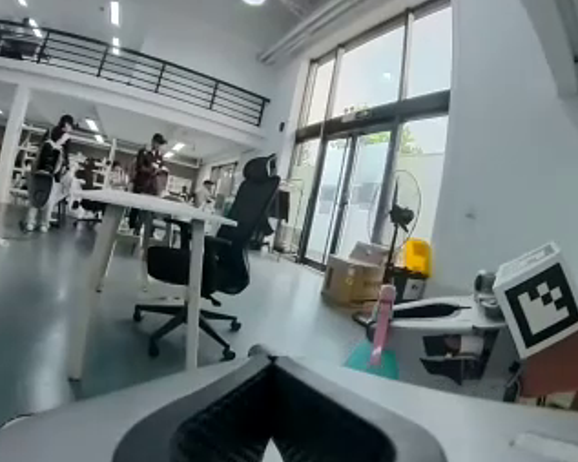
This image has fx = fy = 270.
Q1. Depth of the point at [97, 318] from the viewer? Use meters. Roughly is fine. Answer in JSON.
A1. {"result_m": 1.3}

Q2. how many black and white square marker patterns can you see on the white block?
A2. just one

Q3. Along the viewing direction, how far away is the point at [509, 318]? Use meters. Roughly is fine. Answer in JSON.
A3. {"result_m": 0.2}

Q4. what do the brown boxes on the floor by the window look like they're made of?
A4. cardboard

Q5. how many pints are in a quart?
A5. two pints

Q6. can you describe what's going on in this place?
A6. it's a bright, high-ceilinged workspace with tall windows and an upper level behind a black railing. a white table and a black office chair stand in the middle, with a few people in the background on the left. on the right there are cardboard boxes, a fan and a white block with a black and white pattern.

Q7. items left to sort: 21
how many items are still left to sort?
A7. there are 21 items left to sort.

